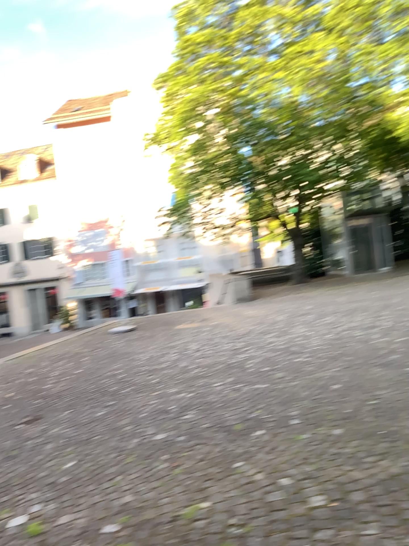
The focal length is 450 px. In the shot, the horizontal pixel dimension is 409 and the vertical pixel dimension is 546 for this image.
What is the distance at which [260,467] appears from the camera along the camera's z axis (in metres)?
2.99

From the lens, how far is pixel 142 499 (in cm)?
281

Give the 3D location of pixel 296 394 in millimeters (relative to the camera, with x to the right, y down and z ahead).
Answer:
(886, 1219, 4332)

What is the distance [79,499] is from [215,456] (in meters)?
0.96

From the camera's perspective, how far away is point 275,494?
260cm

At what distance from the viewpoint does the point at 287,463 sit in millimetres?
2990

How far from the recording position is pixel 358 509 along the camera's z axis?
7.64 feet

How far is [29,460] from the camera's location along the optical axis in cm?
382

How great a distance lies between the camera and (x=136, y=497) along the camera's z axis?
9.35 ft

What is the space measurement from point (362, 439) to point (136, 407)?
8.24 ft

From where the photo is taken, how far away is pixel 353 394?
405 centimetres

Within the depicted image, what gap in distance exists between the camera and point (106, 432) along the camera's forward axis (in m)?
4.24

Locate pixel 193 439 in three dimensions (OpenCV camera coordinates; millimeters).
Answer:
(-79, 1399, 3678)

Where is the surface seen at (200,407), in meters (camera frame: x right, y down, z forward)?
(-0.03, 1.40, 4.53)
